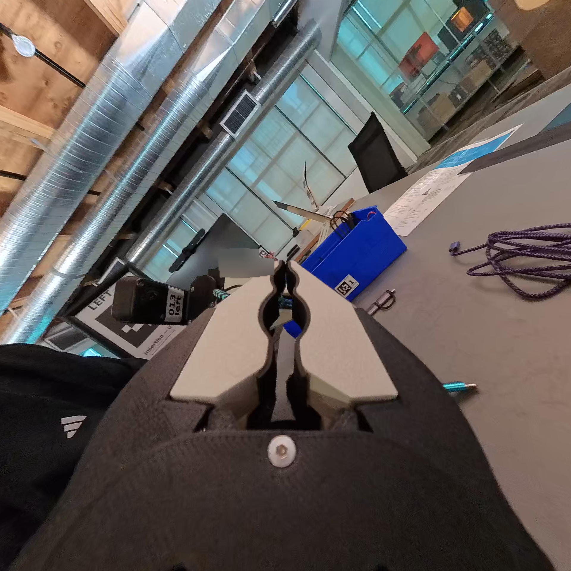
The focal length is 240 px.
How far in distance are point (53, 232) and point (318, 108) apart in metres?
4.854

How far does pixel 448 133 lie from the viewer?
4.091m

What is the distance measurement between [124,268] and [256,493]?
93.4cm

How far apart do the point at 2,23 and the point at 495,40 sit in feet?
20.120

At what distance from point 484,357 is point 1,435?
47.5 centimetres

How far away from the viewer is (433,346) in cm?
24.1

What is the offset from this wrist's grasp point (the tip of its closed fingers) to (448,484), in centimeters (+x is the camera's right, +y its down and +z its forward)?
(3.0, 5.2, -10.8)

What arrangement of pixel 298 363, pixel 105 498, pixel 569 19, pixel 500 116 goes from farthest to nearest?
pixel 500 116, pixel 569 19, pixel 298 363, pixel 105 498

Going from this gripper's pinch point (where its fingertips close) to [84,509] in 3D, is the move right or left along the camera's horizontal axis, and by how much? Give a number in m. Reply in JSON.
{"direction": "left", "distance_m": 0.038}

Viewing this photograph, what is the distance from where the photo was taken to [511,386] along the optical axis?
16.5 centimetres

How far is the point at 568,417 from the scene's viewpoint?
0.133 m

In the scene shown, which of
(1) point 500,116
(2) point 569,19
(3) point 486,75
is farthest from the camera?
(3) point 486,75

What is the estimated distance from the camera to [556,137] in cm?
33.4

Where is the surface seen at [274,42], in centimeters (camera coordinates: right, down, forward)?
(-19.1, -416.6, 411.0)

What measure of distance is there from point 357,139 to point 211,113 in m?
3.291

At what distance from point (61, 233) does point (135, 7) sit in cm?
285.4

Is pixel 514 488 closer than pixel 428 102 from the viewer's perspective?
Yes

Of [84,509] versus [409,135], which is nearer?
[84,509]

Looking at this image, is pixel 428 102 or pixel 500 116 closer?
pixel 500 116

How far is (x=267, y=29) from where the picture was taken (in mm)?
3447

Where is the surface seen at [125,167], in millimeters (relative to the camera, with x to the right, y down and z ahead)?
(-2006, -1481, 3000)

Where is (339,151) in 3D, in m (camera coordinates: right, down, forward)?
(1.116, -2.755, 4.926)

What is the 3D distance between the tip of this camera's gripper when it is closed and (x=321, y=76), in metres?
5.951

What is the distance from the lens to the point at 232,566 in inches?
1.43

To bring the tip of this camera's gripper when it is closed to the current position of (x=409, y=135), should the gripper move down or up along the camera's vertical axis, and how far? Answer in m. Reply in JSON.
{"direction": "up", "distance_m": 2.793}

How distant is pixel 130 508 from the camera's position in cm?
4.2

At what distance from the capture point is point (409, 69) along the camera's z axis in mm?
4145
